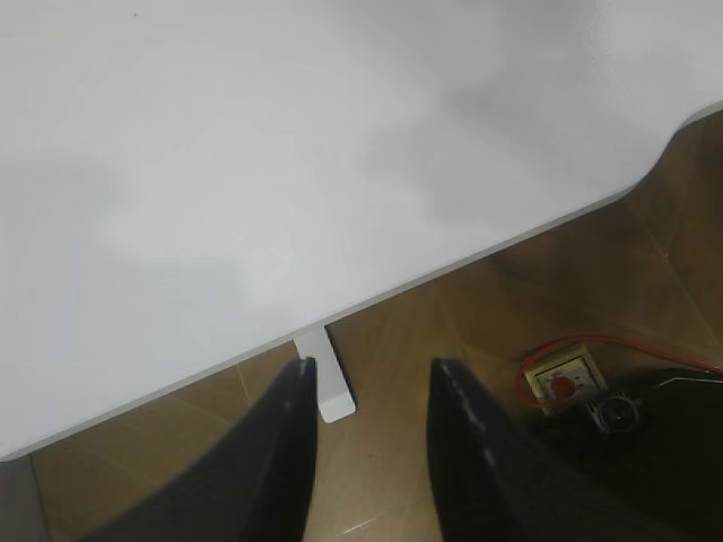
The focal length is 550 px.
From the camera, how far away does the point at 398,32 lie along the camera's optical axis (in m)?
0.35

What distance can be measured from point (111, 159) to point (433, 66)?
0.686 ft

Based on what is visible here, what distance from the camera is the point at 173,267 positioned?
32.6 cm

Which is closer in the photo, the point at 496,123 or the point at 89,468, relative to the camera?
the point at 496,123

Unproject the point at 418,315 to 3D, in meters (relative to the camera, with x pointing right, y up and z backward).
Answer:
(0.105, -0.117, -1.019)

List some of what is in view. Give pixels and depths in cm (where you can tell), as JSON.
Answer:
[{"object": "small white bracket", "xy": [328, 390], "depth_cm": 97.8}, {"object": "red cable", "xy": [560, 379]}]

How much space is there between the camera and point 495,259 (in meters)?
1.03

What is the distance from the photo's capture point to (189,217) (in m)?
0.33

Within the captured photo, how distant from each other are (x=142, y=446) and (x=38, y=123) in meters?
0.81

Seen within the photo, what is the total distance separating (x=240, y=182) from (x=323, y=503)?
77.7cm

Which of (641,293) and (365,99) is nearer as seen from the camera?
(365,99)

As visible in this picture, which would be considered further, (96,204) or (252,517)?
(96,204)

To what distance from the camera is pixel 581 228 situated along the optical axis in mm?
1030

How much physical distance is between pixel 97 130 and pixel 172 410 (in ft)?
2.58

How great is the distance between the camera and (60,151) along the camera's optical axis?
35.7cm

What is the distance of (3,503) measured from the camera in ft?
3.08

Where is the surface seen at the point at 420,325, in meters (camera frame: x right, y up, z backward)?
(0.109, -0.135, -1.013)

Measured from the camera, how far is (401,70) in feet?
1.13
